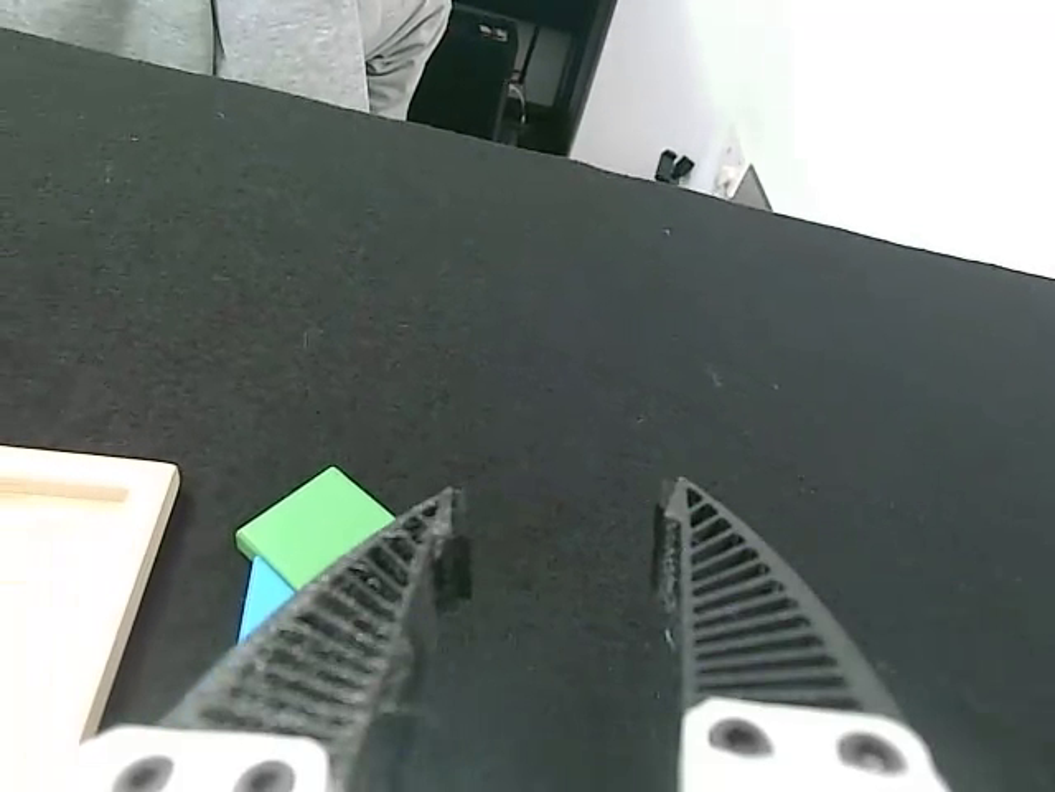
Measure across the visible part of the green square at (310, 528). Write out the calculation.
Physical size ≈ 3.1 cm
Opposite edges: (267, 560), (363, 490)
Apparent size = √((363 − 267)² + (560 − 490)²) = 119 px
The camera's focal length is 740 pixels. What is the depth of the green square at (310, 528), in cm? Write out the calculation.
Distance from the camera = focal length × physical size ÷ apparent size = 740 × 3.1 ÷ 119 = 19.3 cm
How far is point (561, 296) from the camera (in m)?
0.30
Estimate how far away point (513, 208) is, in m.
0.33
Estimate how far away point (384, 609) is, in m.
0.10
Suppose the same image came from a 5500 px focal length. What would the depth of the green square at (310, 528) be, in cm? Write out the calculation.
Distance from the camera = focal length × physical size ÷ apparent size = 5500 × 3.1 ÷ 119 = 143.3 cm
